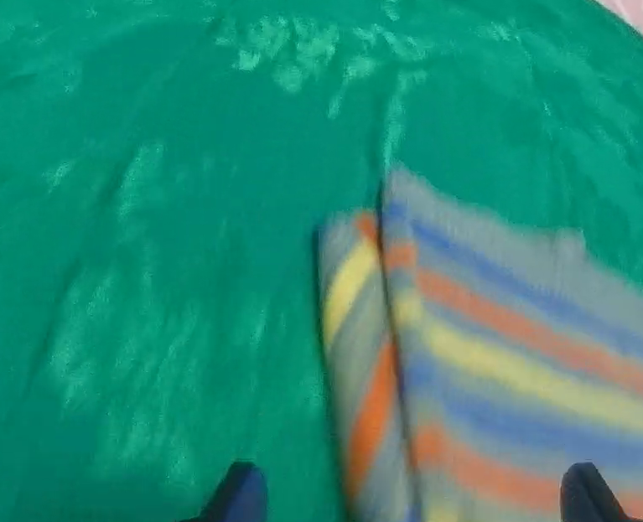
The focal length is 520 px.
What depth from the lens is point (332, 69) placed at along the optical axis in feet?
0.819

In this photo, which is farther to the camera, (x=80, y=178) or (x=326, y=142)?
(x=326, y=142)

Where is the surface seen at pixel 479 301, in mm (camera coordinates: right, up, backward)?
(62, -15, -194)

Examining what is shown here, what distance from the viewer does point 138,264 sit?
0.500 ft

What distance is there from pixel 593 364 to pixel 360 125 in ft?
0.499

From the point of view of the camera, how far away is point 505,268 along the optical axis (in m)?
0.212

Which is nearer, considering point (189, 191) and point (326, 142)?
point (189, 191)

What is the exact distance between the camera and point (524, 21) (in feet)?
1.444

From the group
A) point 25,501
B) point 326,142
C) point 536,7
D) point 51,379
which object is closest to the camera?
point 25,501

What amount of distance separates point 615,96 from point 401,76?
29.2cm

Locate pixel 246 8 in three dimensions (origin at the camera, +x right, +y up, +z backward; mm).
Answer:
(-46, 138, -255)

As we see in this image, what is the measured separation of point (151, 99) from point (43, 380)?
0.391 ft

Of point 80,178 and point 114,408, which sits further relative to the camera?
point 80,178

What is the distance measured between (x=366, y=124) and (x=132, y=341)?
5.85 inches

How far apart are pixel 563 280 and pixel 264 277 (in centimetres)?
14.4

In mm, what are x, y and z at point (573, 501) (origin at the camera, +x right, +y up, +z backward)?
(51, -49, -87)

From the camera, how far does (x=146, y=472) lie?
0.394ft

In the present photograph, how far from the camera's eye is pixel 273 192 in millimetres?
189

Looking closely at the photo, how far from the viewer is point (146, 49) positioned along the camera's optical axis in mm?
209

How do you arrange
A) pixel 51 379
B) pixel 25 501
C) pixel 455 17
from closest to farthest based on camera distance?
pixel 25 501 < pixel 51 379 < pixel 455 17

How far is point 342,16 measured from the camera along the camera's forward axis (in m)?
0.290

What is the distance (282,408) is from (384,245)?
0.076 metres

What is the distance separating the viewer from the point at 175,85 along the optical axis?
202mm
